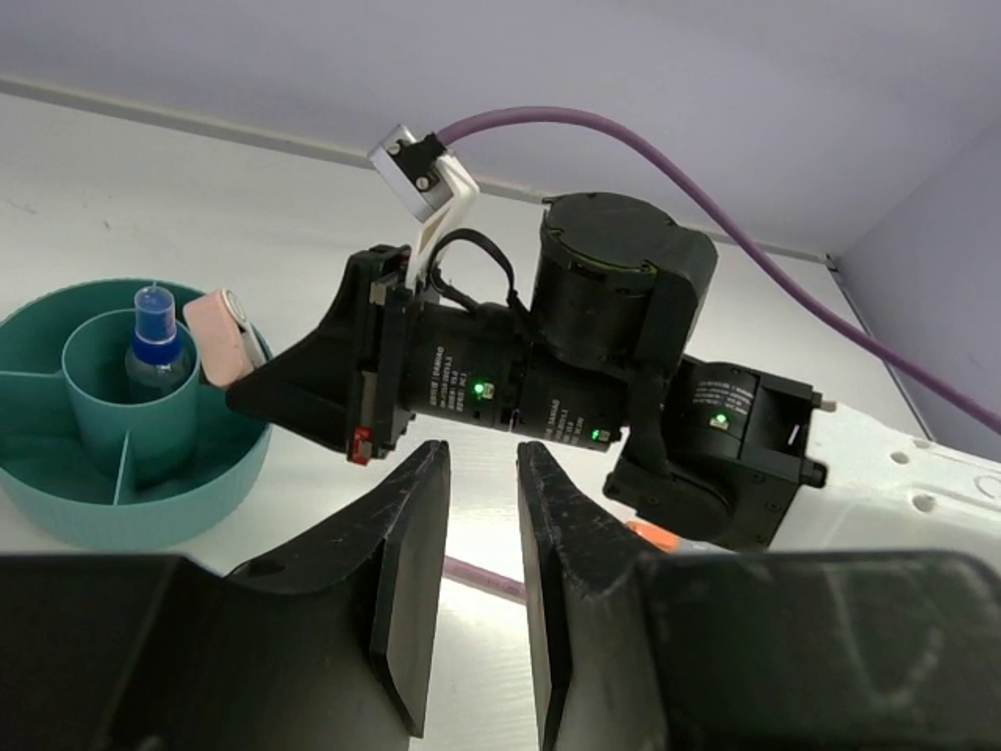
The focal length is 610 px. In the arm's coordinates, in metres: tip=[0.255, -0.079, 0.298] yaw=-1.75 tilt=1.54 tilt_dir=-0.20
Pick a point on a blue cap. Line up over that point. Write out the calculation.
Blue cap: pixel (154, 337)
Spot straight below the gripper: (319, 683)
Error right in the picture ≈ -0.120 m
Error up in the picture ≈ 0.122 m
Picture right, in the arm's axes = (cos(yaw), sin(yaw)) = (cos(-1.75), sin(-1.75)) = (-0.178, -0.984)
Picture up, in the arm's axes = (-sin(yaw), cos(yaw)) = (0.984, -0.178)
Move = error right × picture right + error up × picture up = -0.120 × (-0.178, -0.984) + 0.122 × (0.984, -0.178) = (0.141, 0.096) m
Goal = tip + move = (0.255, -0.079) + (0.141, 0.096) = (0.396, 0.017) m
Distance to move = √(0.141² + 0.096²) = 0.171 m
Lined up to begin with (within 0.02 m)? 0.171 ≥ 0.02, so no
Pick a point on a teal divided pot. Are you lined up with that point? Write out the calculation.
Teal divided pot: pixel (196, 457)
Spot straight below the gripper: (319, 683)
Error right in the picture ≈ -0.101 m
Error up in the picture ≈ 0.119 m
Picture right, in the arm's axes = (cos(yaw), sin(yaw)) = (cos(-1.75), sin(-1.75)) = (-0.178, -0.984)
Picture up, in the arm's axes = (-sin(yaw), cos(yaw)) = (0.984, -0.178)
Move = error right × picture right + error up × picture up = -0.101 × (-0.178, -0.984) + 0.119 × (0.984, -0.178) = (0.135, 0.078) m
Goal = tip + move = (0.255, -0.079) + (0.135, 0.078) = (0.390, -0.001) m
Distance to move = √(0.135² + 0.078²) = 0.156 m
Lined up (within 0.02 m)? 0.156 ≥ 0.02, so no
